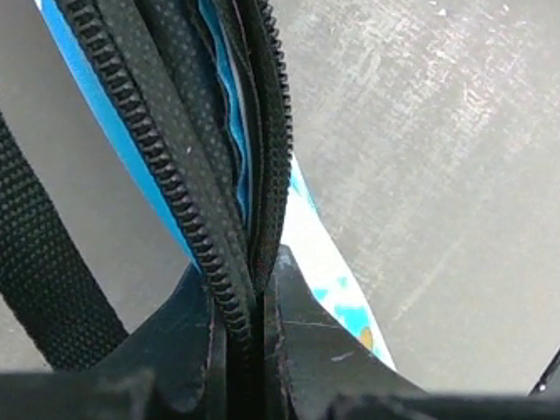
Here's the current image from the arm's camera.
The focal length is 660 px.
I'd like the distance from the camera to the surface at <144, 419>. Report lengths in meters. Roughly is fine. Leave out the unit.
0.04

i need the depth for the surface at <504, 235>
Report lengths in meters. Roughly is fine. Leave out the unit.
0.30

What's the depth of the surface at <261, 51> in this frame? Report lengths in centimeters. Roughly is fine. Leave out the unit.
9

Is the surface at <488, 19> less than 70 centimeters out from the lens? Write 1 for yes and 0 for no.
1

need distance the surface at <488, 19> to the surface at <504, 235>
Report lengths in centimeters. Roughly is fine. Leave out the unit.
10

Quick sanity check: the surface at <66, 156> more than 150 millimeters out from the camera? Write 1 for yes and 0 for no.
1

